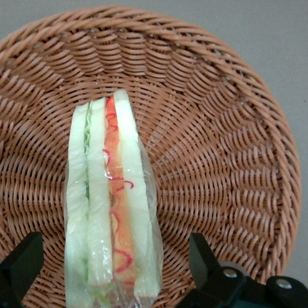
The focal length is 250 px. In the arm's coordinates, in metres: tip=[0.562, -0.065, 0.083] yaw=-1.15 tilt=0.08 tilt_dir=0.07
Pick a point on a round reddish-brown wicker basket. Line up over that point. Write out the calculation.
Round reddish-brown wicker basket: at (231, 161)
Going straight down, the gripper lands at: (118, 237)
Gap right in the picture ≈ 0.101 m
Gap up in the picture ≈ 0.041 m
Picture right, in the arm's axes = (cos(yaw), sin(yaw)) = (cos(-1.15), sin(-1.15)) = (0.408, -0.913)
Picture up, in the arm's axes = (-sin(yaw), cos(yaw)) = (0.913, 0.408)
Move = gap right × picture right + gap up × picture up = 0.101 × (0.408, -0.913) + 0.041 × (0.913, 0.408) = (0.079, -0.075) m
Goal = tip + move = (0.562, -0.065) + (0.079, -0.075) = (0.641, -0.140) m
Distance to move = √(0.079² + (-0.075)²) = 0.109 m
Lined up already (within 0.02 m)? 0.109 ≥ 0.02, so no
